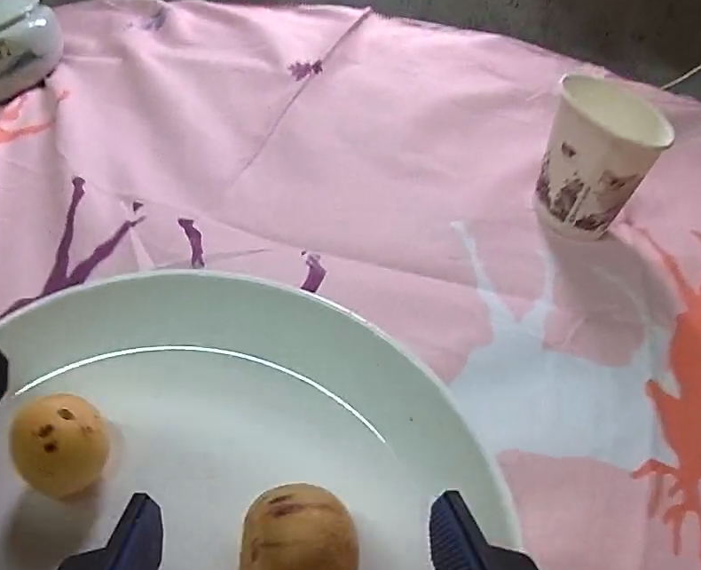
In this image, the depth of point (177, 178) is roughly 13 inches.
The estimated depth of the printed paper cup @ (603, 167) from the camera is 11 inches.
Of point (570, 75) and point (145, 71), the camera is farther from point (145, 71).
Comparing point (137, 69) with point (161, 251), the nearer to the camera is point (161, 251).
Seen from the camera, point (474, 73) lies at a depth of 18 inches.
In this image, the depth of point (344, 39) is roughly 18 inches.
